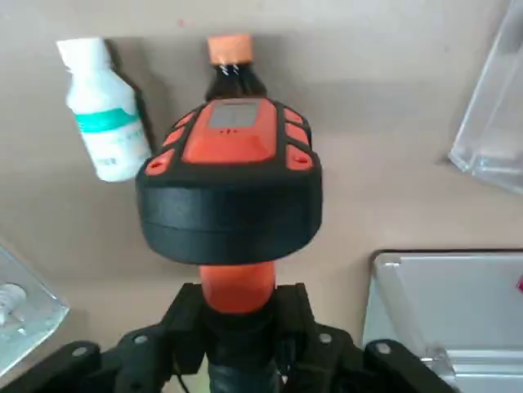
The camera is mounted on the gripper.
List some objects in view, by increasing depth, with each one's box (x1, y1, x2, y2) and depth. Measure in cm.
- brown glass bottle: [205, 35, 266, 102], 20.4 cm
- white plastic bottle: [56, 38, 151, 182], 21.7 cm
- clear plastic container: [364, 252, 523, 393], 24.6 cm
- clear plastic container: [449, 0, 523, 192], 25.5 cm
- clear plastic container: [0, 245, 69, 377], 39.3 cm

